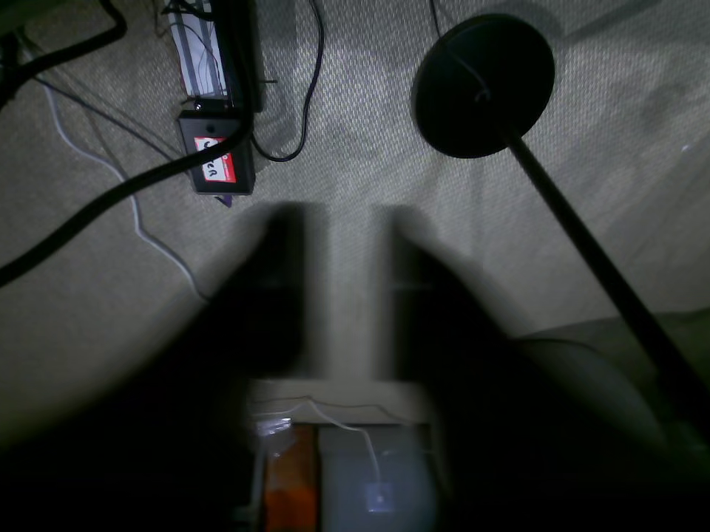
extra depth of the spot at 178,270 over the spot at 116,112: 20.4 centimetres.
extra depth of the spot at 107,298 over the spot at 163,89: 25.2 centimetres.
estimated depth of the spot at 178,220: 76.4 centimetres.
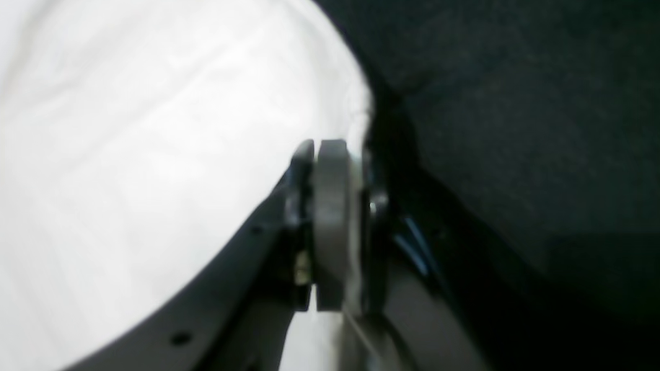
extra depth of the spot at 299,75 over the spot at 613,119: 3.1 centimetres.
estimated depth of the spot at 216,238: 15.0 centimetres.
